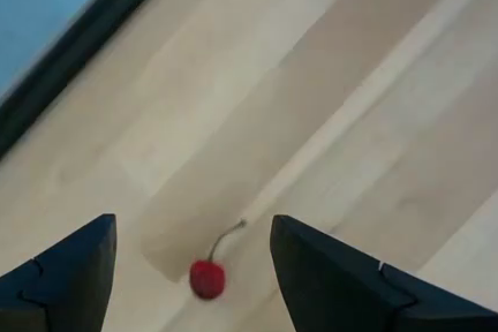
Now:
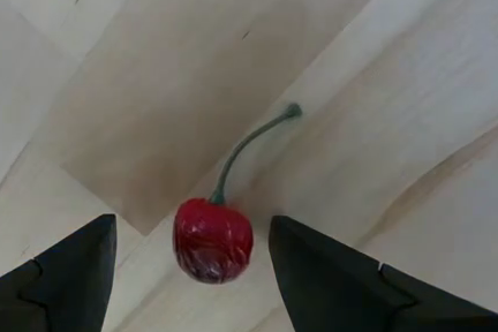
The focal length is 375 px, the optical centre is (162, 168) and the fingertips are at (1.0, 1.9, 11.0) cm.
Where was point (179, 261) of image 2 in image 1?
[192, 290]
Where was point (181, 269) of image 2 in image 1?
[193, 294]
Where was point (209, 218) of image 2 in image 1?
[208, 268]
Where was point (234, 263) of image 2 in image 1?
[218, 289]
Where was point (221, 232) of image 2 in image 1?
[212, 275]
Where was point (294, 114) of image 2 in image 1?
[243, 224]
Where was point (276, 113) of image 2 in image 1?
[236, 223]
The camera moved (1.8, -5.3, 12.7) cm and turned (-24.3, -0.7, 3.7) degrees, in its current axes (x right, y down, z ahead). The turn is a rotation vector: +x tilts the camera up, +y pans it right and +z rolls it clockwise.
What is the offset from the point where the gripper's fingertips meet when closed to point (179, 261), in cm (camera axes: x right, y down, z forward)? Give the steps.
Match in image 1: (192, 290)
Lens distortion: small
With the camera's turn undone = (192, 290) rotated by (24.3, 0.7, -3.7) degrees = (198, 125)
Parallax in y = 125 − 261 = -136 px
Pixels from centre = 125 − 168 = -43 px
Depth = (focal length × move down − pixels from centre × move ahead) ÷ parallax = (375 × (-5.3) − (-43) × 12.7) ÷ (-136) = (-1987.5 − (-546.1)) ÷ (-136) = -1441.4 ÷ (-136) = 10.6 cm
Right of the camera = (x − centre x) × depth ÷ focal length = (179 − 162) × 10.6 ÷ 375 = 0.5 cm
Down from the camera = (y − centre y) × depth ÷ focal length = (261 − 168) × 10.6 ÷ 375 = 2.6 cm
Offset = (right, down, depth) − fingertips = (0.5, 2.6, 10.6) − (1.0, 1.9, 11.0) = (-0.5, 0.7, -0.4) cm
Would the fingertips close on that exact spot? yes
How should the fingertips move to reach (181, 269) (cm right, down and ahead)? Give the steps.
Match in image 1: (193, 294)
Lens distortion: small
With the camera's turn undone = (193, 294) rotated by (24.3, 0.7, -3.7) degrees = (199, 128)
Parallax in y = 128 − 269 = -141 px
Pixels from centre = 128 − 168 = -40 px
Depth = (focal length × move down − pixels from centre × move ahead) ÷ parallax = (375 × (-5.3) − (-40) × 12.7) ÷ (-141) = (-1987.5 − (-508)) ÷ (-141) = -1479.5 ÷ (-141) = 10.5 cm
Right of the camera = (x − centre x) × depth ÷ focal length = (181 − 162) × 10.5 ÷ 375 = 0.5 cm
Down from the camera = (y − centre y) × depth ÷ focal length = (269 − 168) × 10.5 ÷ 375 = 2.8 cm
Offset = (right, down, depth) − fingertips = (0.5, 2.8, 10.5) − (1.0, 1.9, 11.0) = (-0.5, 0.9, -0.5) cm
Would the fingertips close on that exact spot? yes
